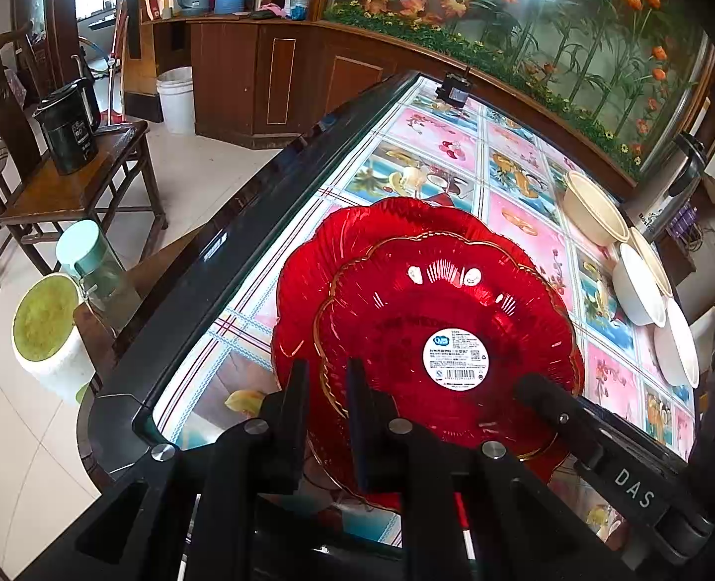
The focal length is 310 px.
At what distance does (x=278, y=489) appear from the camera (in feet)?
0.214

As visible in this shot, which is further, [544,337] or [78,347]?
[78,347]

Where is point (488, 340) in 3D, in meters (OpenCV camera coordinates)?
(0.090, 0.034, 0.194)

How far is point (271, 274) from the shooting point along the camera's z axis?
19.7cm

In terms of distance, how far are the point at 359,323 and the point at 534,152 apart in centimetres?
55.9

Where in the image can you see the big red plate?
(342, 240)

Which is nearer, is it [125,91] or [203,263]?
[203,263]

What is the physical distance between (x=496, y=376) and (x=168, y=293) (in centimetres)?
21.8

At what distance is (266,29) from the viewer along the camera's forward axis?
0.920 metres

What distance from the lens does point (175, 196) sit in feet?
3.777

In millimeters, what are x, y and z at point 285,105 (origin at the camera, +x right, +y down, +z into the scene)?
(-338, -930, 1308)

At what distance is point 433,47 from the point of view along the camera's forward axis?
96.7 cm

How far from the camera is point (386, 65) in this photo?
1.065 meters

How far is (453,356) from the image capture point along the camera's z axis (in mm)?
186

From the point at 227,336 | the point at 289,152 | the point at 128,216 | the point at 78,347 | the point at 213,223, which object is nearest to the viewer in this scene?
the point at 227,336

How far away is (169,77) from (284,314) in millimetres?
1960

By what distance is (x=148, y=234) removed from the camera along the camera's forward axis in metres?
0.973

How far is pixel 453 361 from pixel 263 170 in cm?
23.8
